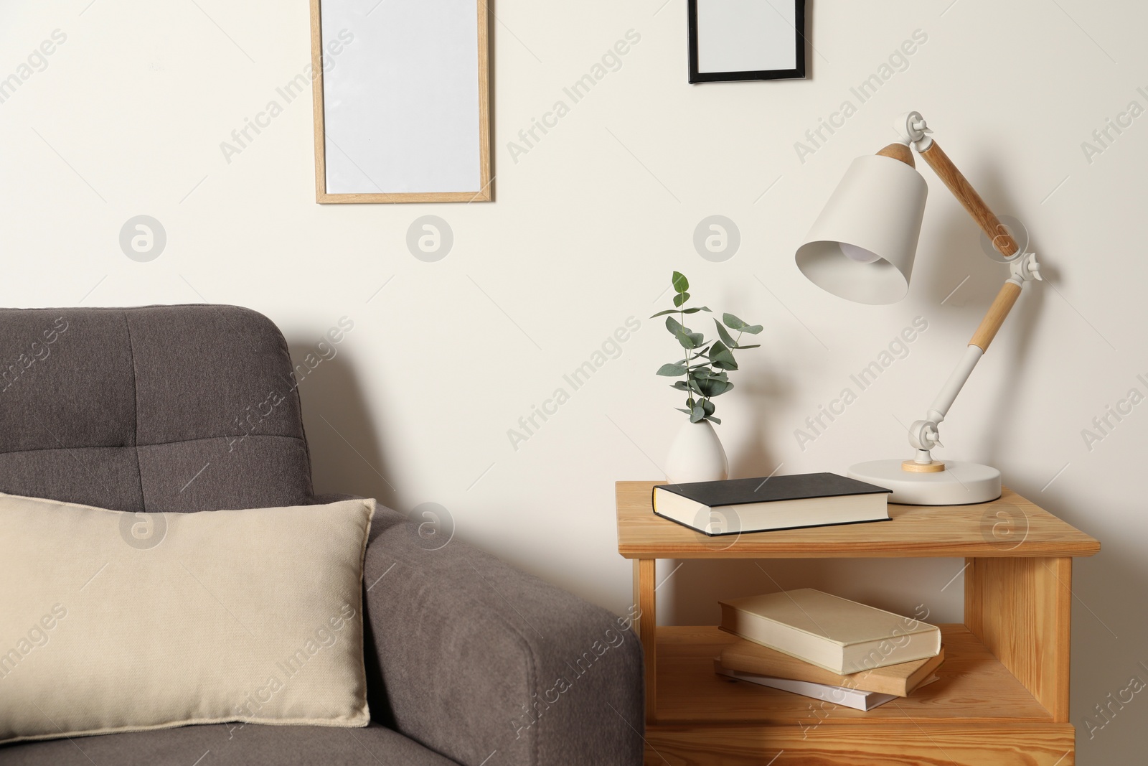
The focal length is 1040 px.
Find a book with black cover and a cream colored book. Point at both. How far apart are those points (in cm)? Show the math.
Book with black cover: pixel (770, 503), depth: about 102.5 cm
Cream colored book: pixel (829, 629), depth: about 104.2 cm
Offset in the image plane: about 14.3 cm
Depth offset = 104.2 - 102.5 = 1.7 cm
Distance = sqrt(offset in the image plane^2 + depth offset^2) = sqrt(14.3^2 + 1.7^2) = 14.4 cm
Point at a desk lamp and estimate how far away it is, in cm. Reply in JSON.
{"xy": [883, 273], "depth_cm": 111.2}
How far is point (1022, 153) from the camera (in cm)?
125.3
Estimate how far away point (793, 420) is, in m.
1.29
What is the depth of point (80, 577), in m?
0.92
